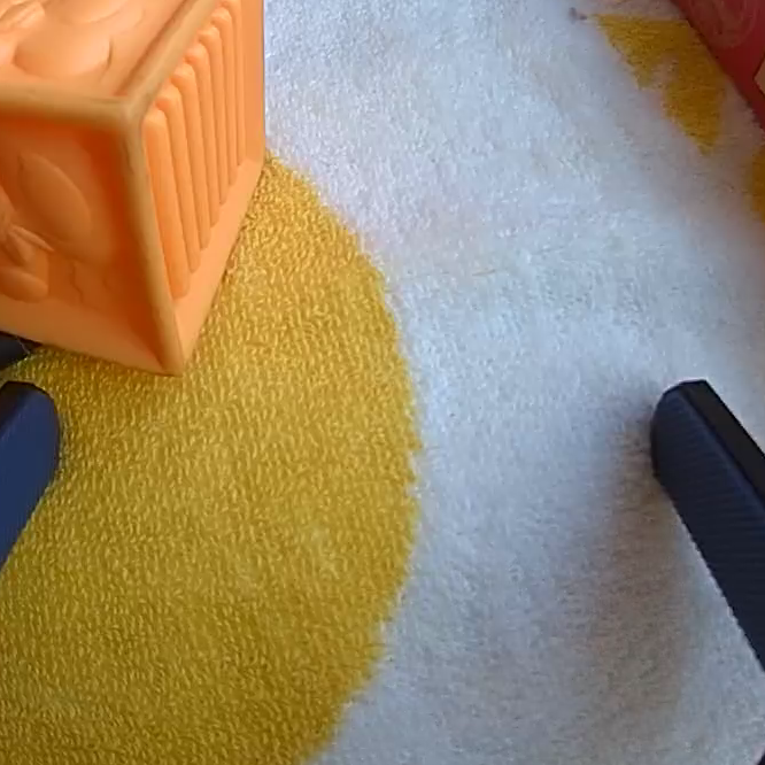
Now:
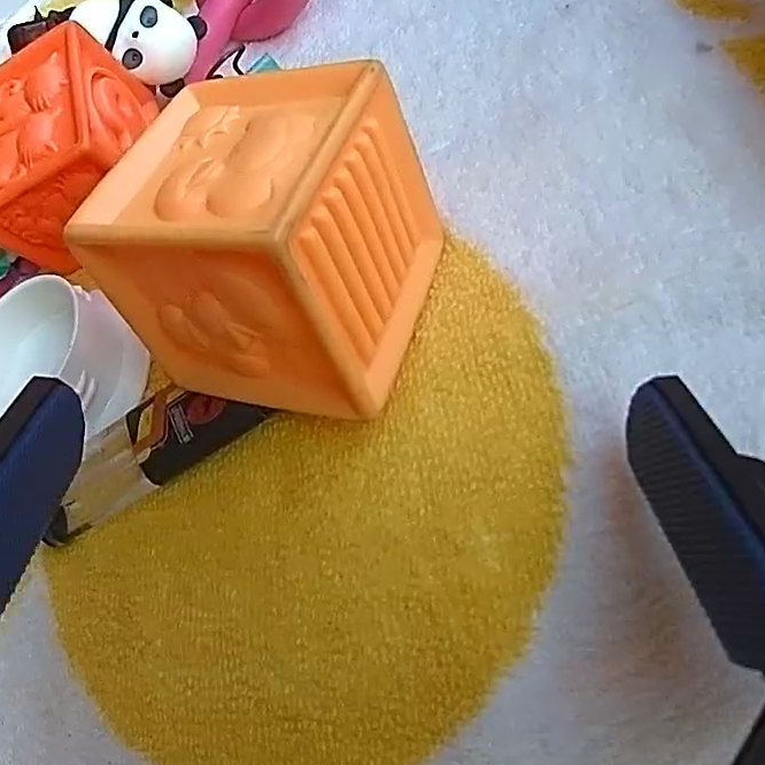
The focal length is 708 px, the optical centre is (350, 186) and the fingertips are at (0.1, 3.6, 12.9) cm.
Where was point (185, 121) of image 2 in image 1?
out of view
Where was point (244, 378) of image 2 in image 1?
[10, 300]
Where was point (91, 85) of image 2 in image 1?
out of view
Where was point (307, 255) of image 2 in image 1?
[149, 143]
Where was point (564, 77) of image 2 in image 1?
[419, 10]
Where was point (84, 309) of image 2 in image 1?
out of view
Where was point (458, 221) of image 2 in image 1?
[283, 143]
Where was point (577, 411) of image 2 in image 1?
[425, 388]
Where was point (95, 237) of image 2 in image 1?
out of view
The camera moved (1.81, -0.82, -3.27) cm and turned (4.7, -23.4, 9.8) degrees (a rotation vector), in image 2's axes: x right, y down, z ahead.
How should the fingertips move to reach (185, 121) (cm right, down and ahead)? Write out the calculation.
Match in image 1: out of view, so can't triangulate
Depth ≈ 15.6 cm
Right of the camera = (x - centre x) * depth / focal length = (185 - 350) * 15.6 / 708 = -3.6 cm
Down from the camera = (y - centre y) * depth / focal length = (121 - 186) * 15.6 / 708 = -1.4 cm
From the fingertips = (right, down, depth) - fingertips = (-3.6, -1.4, 15.6) - (0.1, 3.6, 12.9) = (-3.7, -5.0, 2.7) cm
If I closed now, would that point be between the fingertips? no
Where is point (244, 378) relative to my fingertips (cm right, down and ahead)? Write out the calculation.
Match in image 1: (10, 300)
Lens distortion: too large to triangulate
Depth ≈ 14.4 cm
Right of the camera = (x - centre x) * depth / focal length = (244 - 350) * 14.4 / 708 = -2.2 cm
Down from the camera = (y - centre y) * depth / focal length = (378 - 186) * 14.4 / 708 = 3.9 cm
From the fingertips = (right, down, depth) - fingertips = (-2.2, 3.9, 14.4) - (0.1, 3.6, 12.9) = (-2.3, 0.3, 1.5) cm
If I closed now, would that point be between the fingertips? maybe
